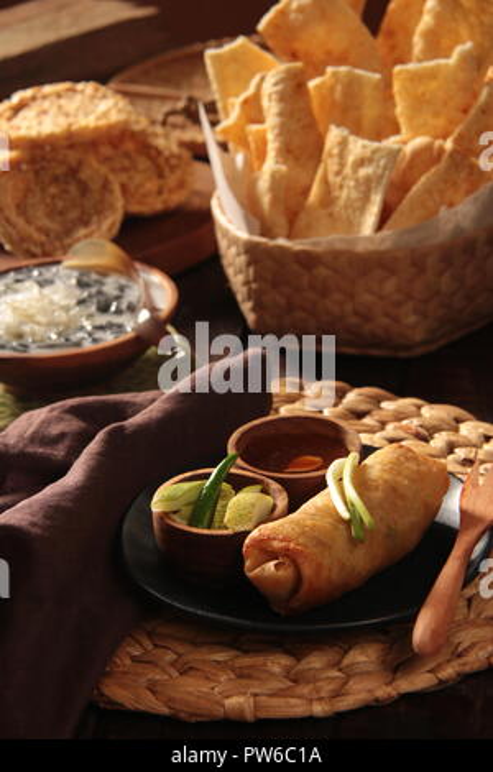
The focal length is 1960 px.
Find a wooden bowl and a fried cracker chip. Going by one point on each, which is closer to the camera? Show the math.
Wooden bowl: pixel (207, 542), depth: about 100.4 cm
Fried cracker chip: pixel (286, 150), depth: about 141.8 cm
Depths: 100.4 < 141.8
Closer: wooden bowl
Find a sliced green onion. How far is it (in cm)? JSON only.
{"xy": [354, 491], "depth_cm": 102.2}
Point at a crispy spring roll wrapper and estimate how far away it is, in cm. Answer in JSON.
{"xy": [329, 542], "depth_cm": 99.4}
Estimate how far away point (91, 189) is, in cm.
156.5
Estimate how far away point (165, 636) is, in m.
1.020
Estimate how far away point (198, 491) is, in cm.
103.2
